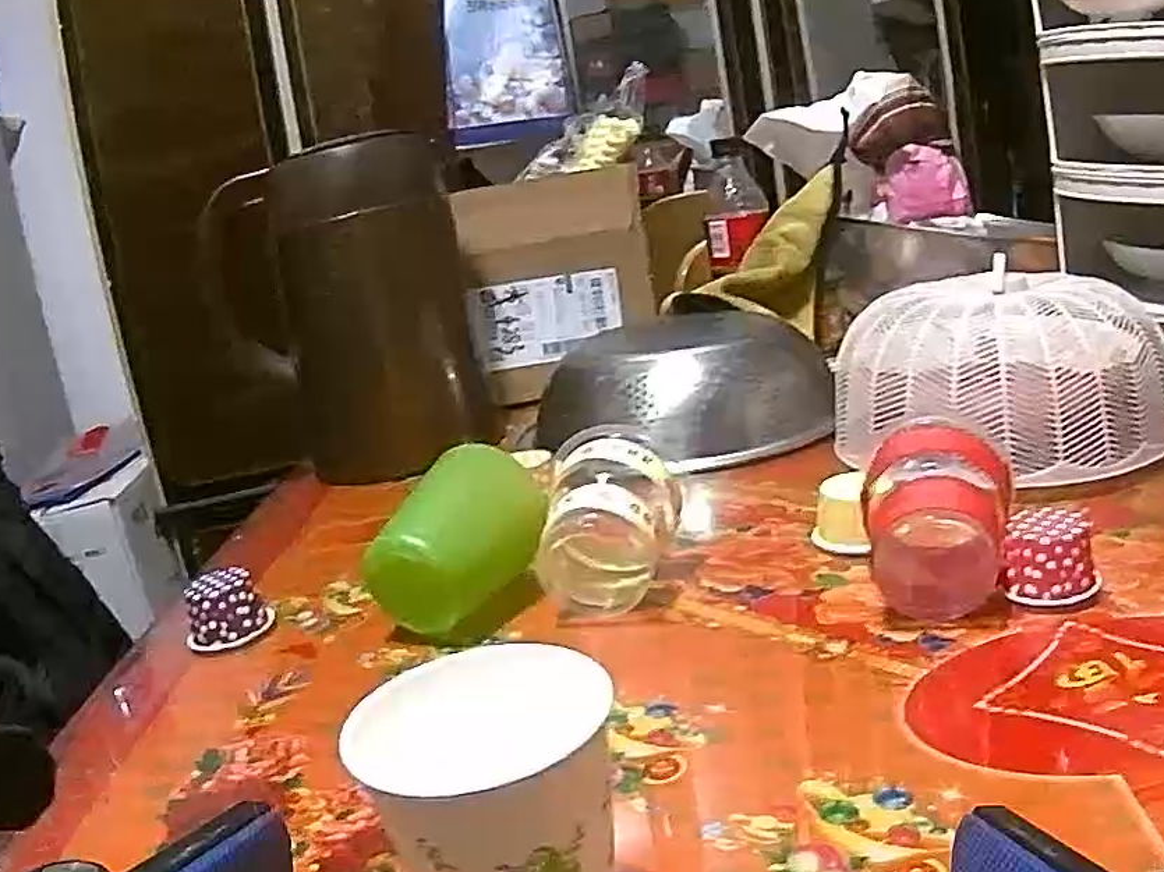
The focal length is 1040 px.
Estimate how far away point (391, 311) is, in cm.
70.0
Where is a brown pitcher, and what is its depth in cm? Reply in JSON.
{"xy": [361, 275], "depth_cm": 68.7}
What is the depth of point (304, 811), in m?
0.359
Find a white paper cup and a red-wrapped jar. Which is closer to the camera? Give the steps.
White paper cup: pixel (485, 765), depth: about 23.2 cm
Red-wrapped jar: pixel (934, 488), depth: about 39.6 cm
Comparison: 23.2 < 39.6
Answer: white paper cup
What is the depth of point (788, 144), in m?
0.848
